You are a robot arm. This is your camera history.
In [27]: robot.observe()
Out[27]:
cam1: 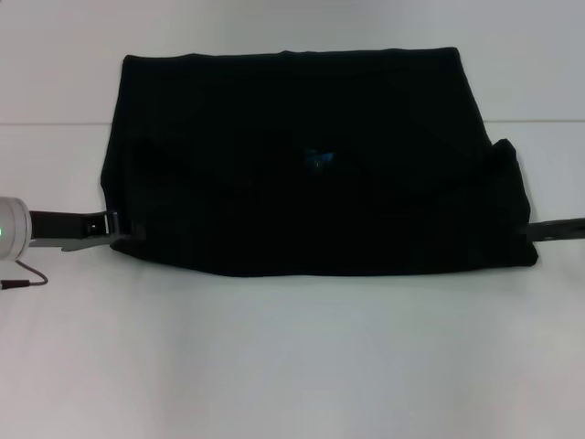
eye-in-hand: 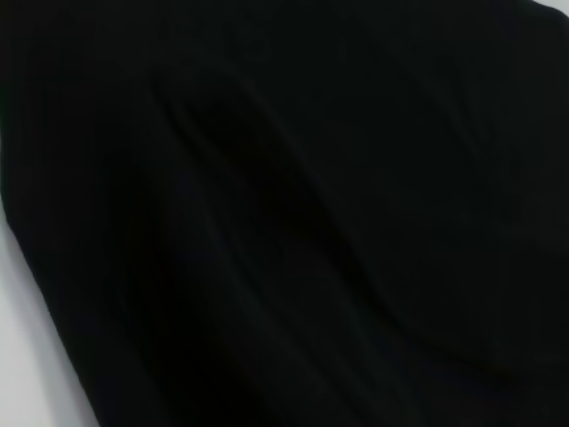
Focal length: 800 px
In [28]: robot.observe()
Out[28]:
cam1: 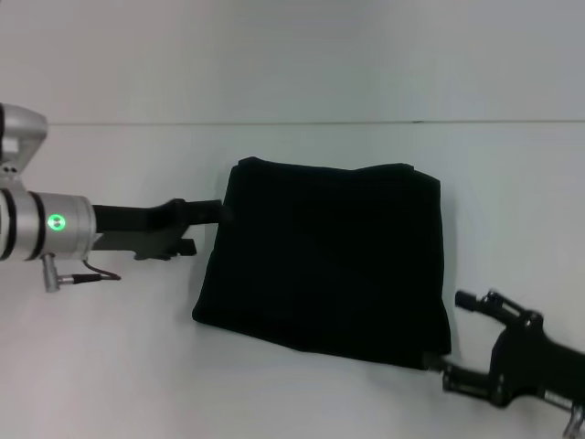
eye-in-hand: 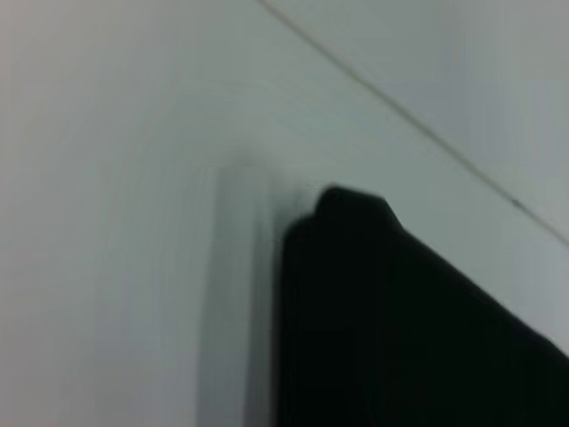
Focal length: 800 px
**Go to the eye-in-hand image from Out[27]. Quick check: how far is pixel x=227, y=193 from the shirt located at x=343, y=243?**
Approx. 4.9 centimetres.

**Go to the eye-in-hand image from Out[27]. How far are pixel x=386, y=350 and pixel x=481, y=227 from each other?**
Approx. 9.8 centimetres.

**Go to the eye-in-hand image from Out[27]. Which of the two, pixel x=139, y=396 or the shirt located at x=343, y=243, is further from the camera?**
The shirt located at x=343, y=243.

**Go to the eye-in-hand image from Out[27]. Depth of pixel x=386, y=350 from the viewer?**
Approx. 28.6 centimetres.

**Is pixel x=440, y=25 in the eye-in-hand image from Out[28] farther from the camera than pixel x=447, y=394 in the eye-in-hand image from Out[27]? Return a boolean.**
True

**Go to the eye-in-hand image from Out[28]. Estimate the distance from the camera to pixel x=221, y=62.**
Approx. 28.7 centimetres.

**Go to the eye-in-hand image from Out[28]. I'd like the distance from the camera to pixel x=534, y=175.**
Approx. 52.1 centimetres.

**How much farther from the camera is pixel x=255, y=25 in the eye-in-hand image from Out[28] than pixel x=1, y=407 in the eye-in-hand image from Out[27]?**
12.6 centimetres.

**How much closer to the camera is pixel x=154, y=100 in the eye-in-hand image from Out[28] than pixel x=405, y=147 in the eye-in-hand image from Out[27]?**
11.4 centimetres.

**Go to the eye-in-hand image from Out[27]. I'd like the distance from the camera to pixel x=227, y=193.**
Approx. 27.8 centimetres.

